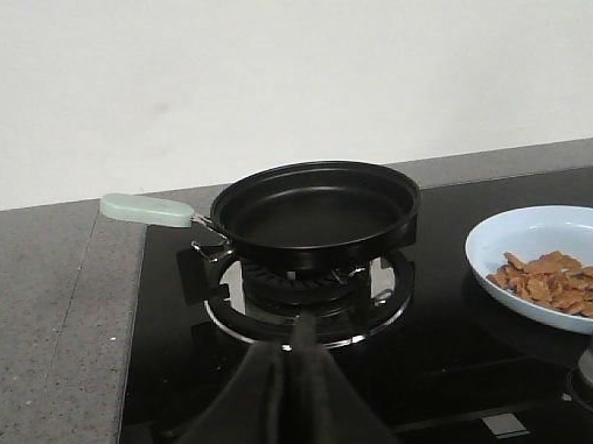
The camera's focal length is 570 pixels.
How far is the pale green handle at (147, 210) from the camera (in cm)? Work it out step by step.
True span ≈ 6.3 cm
Opposite edges: (101, 204), (192, 216)
Span in the image = √((192 - 101)² + (216 - 204)²) = 92 px
Depth = focal length × true span / span in the image = 570 × 6.3 / 92 = 39.0 cm
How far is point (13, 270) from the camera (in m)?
0.569
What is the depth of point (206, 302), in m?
0.479
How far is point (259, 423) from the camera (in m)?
0.083
